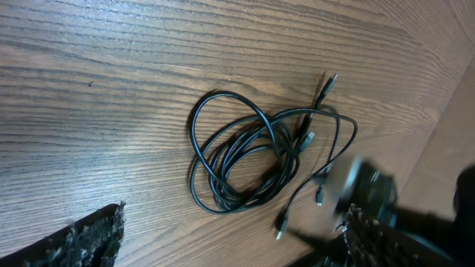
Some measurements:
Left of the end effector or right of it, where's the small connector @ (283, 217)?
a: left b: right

b

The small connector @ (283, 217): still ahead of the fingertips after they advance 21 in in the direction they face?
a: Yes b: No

b

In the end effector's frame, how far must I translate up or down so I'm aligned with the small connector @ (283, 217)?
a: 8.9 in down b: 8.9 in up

a

